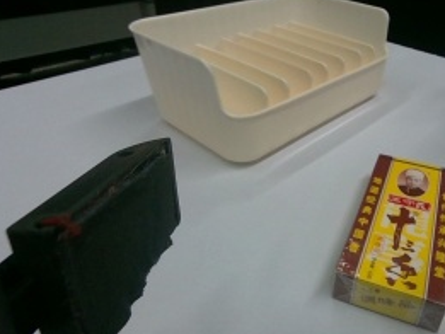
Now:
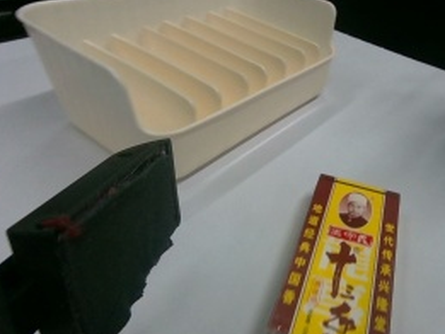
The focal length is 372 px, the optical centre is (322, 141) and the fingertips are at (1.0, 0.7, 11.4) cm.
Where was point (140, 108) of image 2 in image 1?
[224, 95]
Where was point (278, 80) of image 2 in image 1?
[338, 76]
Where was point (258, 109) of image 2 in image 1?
[321, 102]
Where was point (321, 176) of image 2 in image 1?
[380, 155]
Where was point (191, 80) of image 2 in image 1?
[264, 75]
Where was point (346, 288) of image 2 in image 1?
[407, 243]
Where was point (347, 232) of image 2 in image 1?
[406, 199]
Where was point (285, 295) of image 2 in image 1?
[351, 246]
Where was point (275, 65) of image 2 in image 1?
[335, 63]
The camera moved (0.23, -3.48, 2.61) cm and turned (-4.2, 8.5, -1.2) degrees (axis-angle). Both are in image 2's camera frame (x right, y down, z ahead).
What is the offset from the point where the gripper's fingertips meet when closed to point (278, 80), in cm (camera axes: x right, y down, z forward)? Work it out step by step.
Match in image 1: (338, 76)
Lens distortion: small
With the camera's turn undone = (338, 76) rotated by (4.2, -8.5, 1.2) degrees = (284, 47)
Shift in y = 47 − 80 = -33 px
Pixels from centre = 47 − 141 = -94 px
Depth = (focal length × move down − pixels from centre × move ahead) ÷ shift = (372 × (-3.48) − (-94) × 2.61) ÷ (-33) = (-1294.56 − (-245.34)) ÷ (-33) = -1049.22 ÷ (-33) = 31.8 cm
Right of the camera = (x − centre x) × depth ÷ focal length = (278 − 322) × 31.8 ÷ 372 = -3.8 cm
Down from the camera = (y − centre y) × depth ÷ focal length = (80 − 141) × 31.8 ÷ 372 = -5.2 cm
From the fingertips = (right, down, depth) − fingertips = (-3.8, -5.2, 31.8) − (1.0, 0.7, 11.4) = (-4.8, -5.9, 20.4) cm
If I closed now, would that point be between the fingertips? no
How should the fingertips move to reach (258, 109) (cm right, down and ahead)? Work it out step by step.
Match in image 1: (321, 102)
Lens distortion: small
With the camera's turn undone = (321, 102) rotated by (4.2, -8.5, 1.2) degrees = (266, 73)
Shift in y = 73 − 109 = -36 px
Pixels from centre = 73 − 141 = -68 px
Depth = (focal length × move down − pixels from centre × move ahead) ÷ shift = (372 × (-3.48) − (-68) × 2.61) ÷ (-36) = (-1294.56 − (-177.48)) ÷ (-36) = -1117.08 ÷ (-36) = 31.0 cm
Right of the camera = (x − centre x) × depth ÷ focal length = (258 − 322) × 31.0 ÷ 372 = -5.3 cm
Down from the camera = (y − centre y) × depth ÷ focal length = (109 − 141) × 31.0 ÷ 372 = -2.7 cm
From the fingertips = (right, down, depth) − fingertips = (-5.3, -2.7, 31.0) − (1.0, 0.7, 11.4) = (-6.3, -3.4, 19.6) cm
If I closed now, would that point be between the fingertips? no
